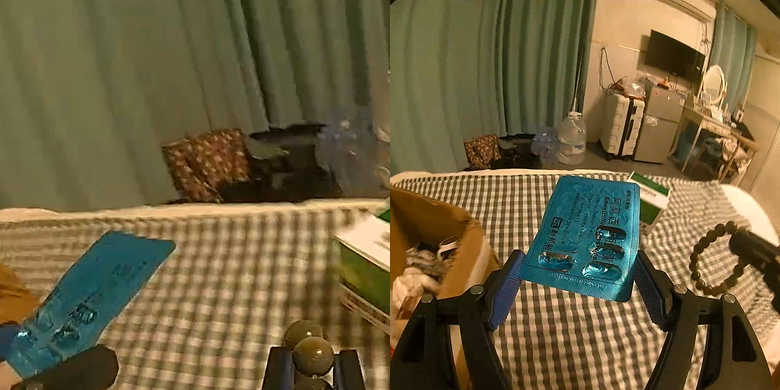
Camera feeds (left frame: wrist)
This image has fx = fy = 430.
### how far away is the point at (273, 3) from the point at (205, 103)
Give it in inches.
22.8

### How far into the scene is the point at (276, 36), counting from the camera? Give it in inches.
75.6

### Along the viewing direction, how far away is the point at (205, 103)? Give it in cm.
183.8

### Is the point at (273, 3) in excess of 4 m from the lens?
Nope.

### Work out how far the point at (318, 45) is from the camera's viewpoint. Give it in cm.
186.0

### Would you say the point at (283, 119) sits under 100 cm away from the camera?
Nope.

